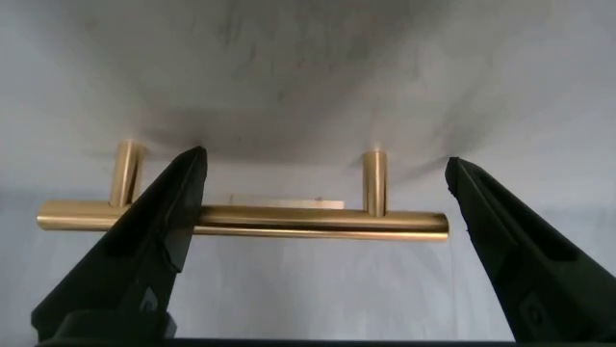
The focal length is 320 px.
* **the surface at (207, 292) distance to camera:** 49 cm
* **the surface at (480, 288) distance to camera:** 51 cm
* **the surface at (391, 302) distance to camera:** 50 cm
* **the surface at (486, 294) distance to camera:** 51 cm
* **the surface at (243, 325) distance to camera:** 48 cm
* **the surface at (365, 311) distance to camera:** 49 cm
